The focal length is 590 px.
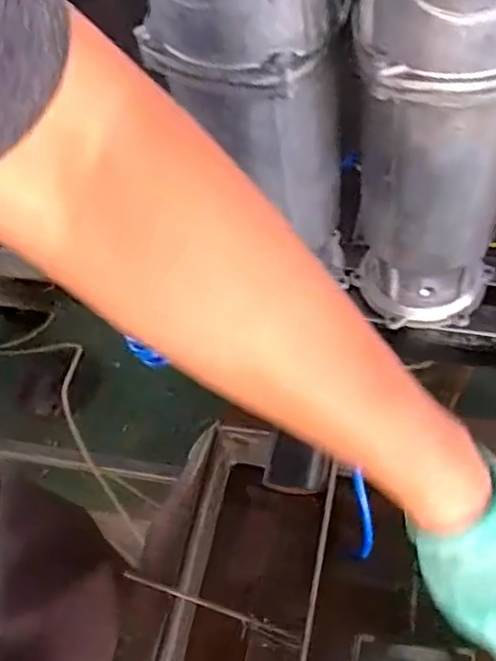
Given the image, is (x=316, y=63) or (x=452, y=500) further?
(x=316, y=63)

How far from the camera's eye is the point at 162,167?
0.910ft

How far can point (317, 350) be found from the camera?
0.303 m

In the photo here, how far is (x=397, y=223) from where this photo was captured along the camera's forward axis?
499 mm

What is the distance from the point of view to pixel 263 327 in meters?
0.303

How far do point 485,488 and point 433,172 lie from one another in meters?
0.250

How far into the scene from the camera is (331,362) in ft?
0.996

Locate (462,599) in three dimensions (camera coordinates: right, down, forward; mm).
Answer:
(116, 145, 285)

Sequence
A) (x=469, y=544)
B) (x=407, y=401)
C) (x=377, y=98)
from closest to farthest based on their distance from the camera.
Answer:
(x=469, y=544) < (x=407, y=401) < (x=377, y=98)

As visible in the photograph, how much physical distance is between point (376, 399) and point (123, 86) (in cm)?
17.2

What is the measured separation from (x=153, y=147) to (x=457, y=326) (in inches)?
15.18

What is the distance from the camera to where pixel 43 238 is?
0.937 ft

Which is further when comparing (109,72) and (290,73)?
(290,73)

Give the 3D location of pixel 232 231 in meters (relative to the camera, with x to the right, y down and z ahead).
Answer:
(-0.004, -0.040, 0.287)

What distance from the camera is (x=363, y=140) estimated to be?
1.538 ft

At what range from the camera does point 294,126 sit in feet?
1.538

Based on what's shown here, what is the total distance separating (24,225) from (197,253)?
0.230 feet

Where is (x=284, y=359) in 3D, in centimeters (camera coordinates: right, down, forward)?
(2.0, 1.7, 30.6)

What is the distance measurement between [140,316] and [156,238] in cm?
4.0

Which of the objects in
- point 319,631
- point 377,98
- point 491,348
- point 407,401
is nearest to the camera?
point 407,401

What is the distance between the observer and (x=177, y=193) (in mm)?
281

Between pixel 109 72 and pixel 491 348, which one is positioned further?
pixel 491 348

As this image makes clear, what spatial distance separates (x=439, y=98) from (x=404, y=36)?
0.132 feet
